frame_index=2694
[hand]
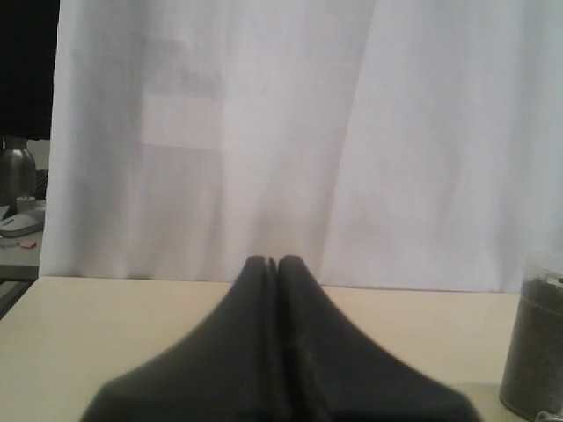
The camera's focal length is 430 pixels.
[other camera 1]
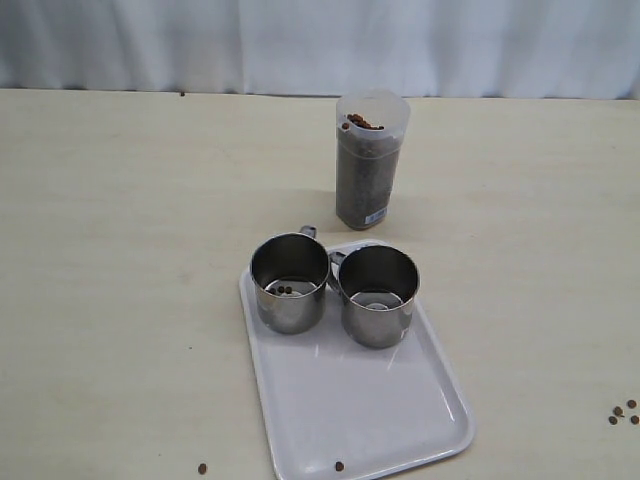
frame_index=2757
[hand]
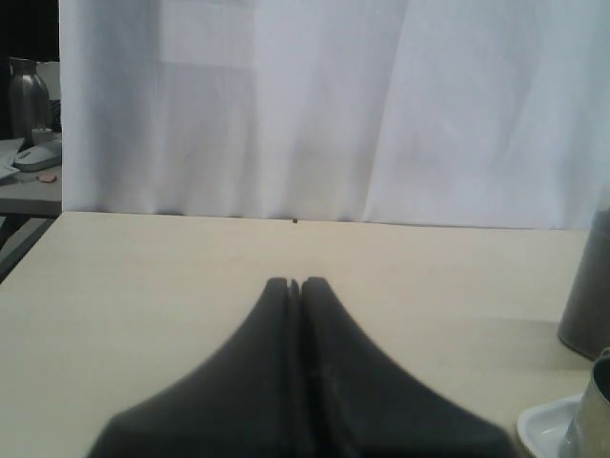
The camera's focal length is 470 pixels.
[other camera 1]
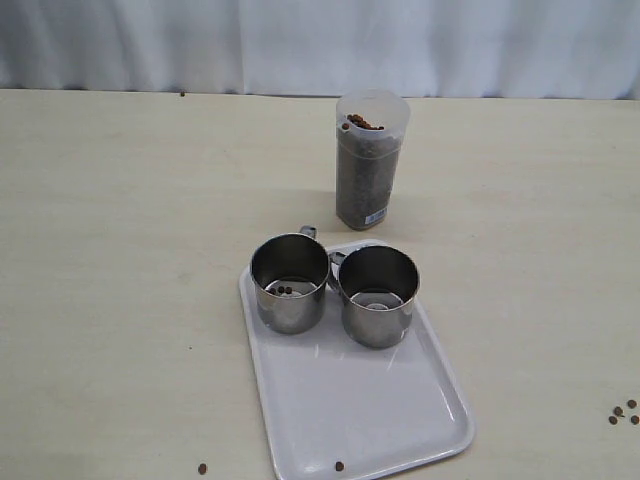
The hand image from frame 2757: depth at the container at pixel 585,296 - 459mm
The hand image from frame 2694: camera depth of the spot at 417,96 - 669mm
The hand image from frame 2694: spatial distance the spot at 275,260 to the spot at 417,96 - 339mm
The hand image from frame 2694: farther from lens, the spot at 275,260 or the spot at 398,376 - the spot at 275,260
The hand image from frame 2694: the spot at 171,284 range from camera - 692mm
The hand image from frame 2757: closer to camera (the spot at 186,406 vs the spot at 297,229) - the spot at 186,406
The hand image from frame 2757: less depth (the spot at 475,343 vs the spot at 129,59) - the spot at 475,343
